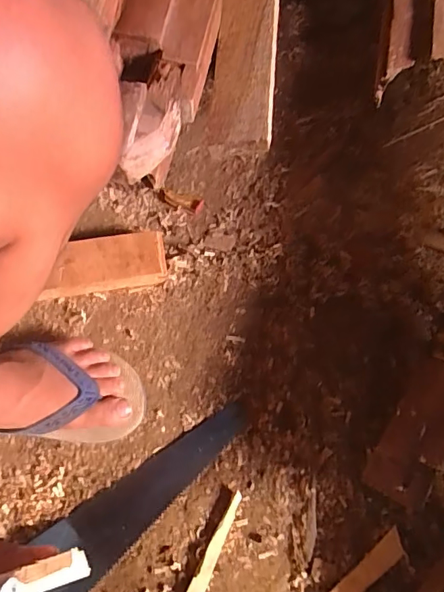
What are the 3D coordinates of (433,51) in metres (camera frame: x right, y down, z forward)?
(0.201, -0.230, 0.466)

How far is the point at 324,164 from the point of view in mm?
668

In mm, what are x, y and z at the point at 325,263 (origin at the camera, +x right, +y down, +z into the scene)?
(129, -39, 597)

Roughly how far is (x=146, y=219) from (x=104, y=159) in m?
0.40

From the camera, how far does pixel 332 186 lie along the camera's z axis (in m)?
0.65

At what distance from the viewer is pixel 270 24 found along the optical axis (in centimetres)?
35.5

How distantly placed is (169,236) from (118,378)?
198 mm

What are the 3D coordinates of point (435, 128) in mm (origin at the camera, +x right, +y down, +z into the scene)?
(305, -236, 694)

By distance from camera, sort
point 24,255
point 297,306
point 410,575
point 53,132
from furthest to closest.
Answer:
point 297,306 > point 410,575 > point 24,255 > point 53,132

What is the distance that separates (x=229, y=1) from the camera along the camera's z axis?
1.251ft

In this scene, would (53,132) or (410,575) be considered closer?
(53,132)

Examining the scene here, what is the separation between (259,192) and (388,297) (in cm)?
21.4

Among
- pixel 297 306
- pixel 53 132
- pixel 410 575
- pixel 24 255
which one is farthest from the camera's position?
pixel 297 306

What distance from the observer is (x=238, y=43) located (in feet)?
1.18

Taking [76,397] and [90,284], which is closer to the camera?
[76,397]

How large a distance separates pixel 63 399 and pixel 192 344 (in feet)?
0.53

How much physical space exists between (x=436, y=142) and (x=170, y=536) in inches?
24.44

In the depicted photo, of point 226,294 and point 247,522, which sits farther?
point 226,294

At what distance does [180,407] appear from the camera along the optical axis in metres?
0.53

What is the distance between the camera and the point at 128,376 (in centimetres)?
51.7

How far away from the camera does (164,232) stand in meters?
0.61

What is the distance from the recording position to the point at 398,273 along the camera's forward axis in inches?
23.10

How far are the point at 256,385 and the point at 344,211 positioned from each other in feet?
0.85
